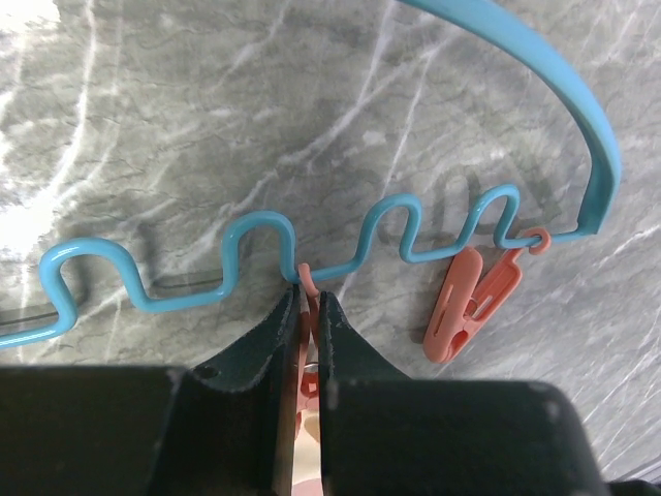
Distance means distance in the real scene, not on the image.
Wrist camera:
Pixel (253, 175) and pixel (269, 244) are 2.6 cm apart.
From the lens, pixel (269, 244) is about 14.3 cm away.
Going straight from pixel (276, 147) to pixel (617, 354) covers 30.5 cm.
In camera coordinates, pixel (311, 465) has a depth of 6.5 cm.
